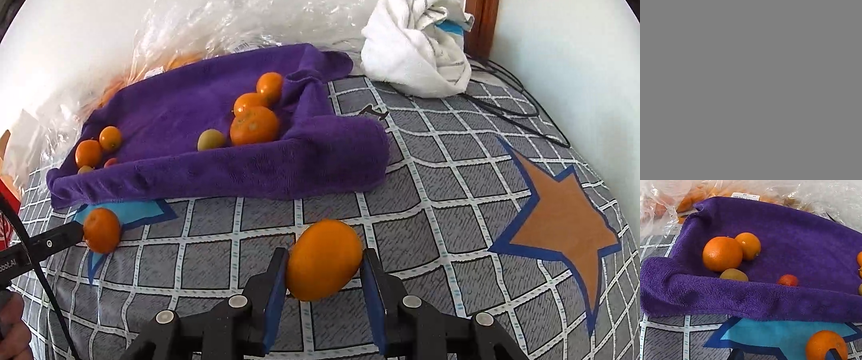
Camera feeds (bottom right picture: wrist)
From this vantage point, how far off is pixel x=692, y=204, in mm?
314 mm

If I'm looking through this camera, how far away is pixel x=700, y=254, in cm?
18 cm

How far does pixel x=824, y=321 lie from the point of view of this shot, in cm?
15 cm

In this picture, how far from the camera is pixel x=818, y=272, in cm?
21 cm

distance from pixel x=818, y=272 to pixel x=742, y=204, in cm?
17 cm

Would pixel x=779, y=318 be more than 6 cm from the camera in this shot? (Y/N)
Y

